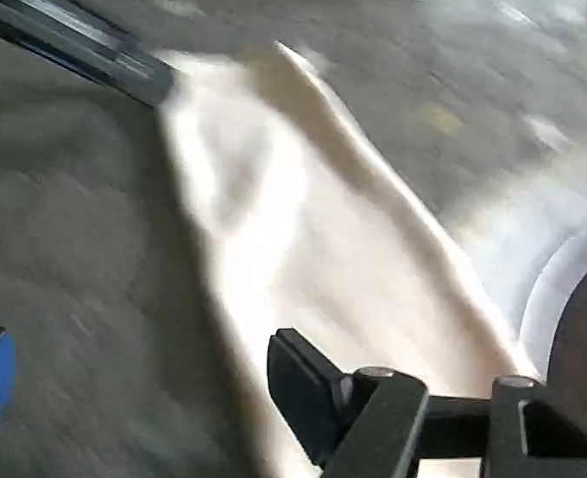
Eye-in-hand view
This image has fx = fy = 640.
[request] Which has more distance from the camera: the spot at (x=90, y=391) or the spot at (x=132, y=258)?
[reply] The spot at (x=132, y=258)
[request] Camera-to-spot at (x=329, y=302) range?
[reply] 221 mm
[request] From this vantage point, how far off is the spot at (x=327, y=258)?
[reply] 235 mm
